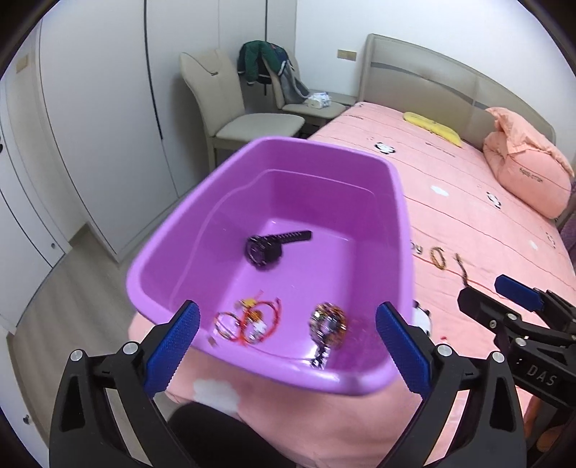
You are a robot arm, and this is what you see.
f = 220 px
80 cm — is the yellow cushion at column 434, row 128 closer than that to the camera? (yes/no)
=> No.
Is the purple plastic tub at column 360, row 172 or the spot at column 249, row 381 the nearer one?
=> The spot at column 249, row 381, by the look of it.
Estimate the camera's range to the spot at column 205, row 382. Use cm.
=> Around 25.9 cm.
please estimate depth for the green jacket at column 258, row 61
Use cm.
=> Estimated at 102.7 cm.
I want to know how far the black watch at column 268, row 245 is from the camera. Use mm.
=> Roughly 373 mm from the viewpoint.
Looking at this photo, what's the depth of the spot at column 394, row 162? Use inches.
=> Looks like 29.1 in.
